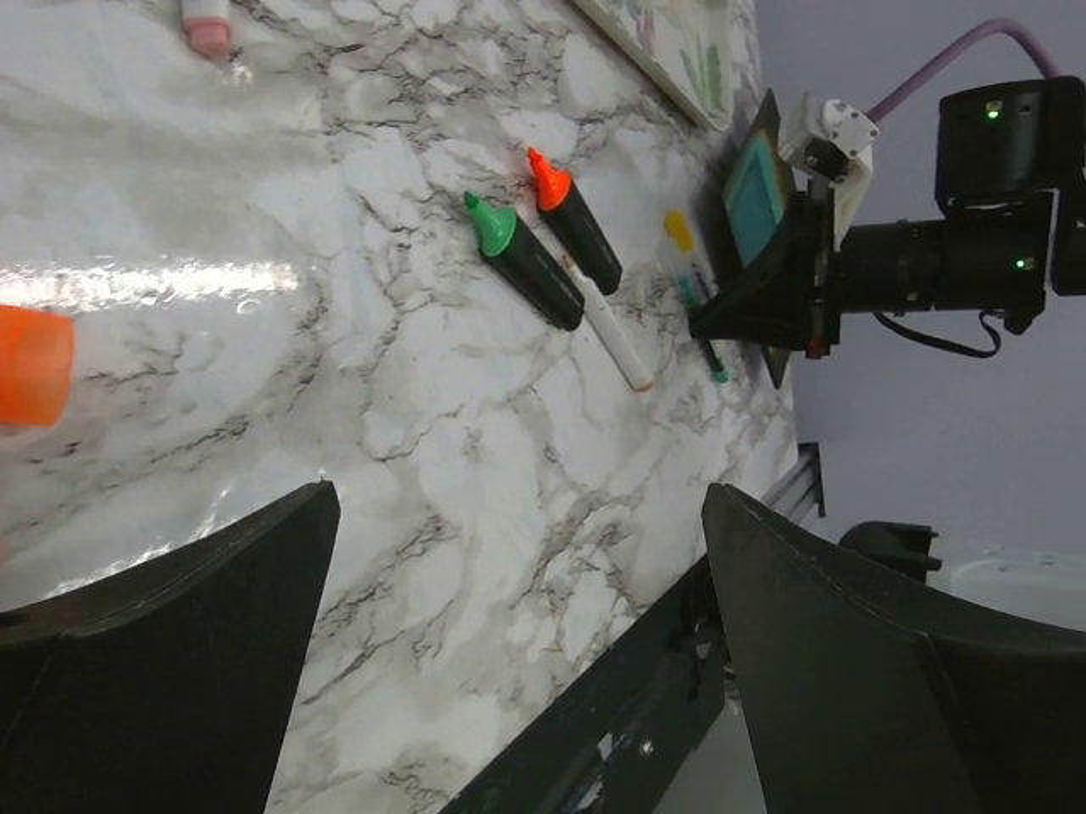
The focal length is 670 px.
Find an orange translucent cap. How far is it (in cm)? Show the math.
Pixel: (36, 338)
Opposite edges: (37, 312), (37, 424)
Span in pixels = 424 - 312 = 112 px
Real span: about 2.6 cm
Distance from the camera = focal length * real span / span in pixels = 670 * 2.6 / 112 = 15.6 cm
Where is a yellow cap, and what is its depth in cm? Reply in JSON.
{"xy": [676, 224], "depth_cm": 49.2}
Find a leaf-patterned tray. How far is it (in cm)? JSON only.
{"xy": [672, 38], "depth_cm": 48.6}
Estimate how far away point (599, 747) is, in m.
0.37
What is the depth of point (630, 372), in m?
0.41
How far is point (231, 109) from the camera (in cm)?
20.6
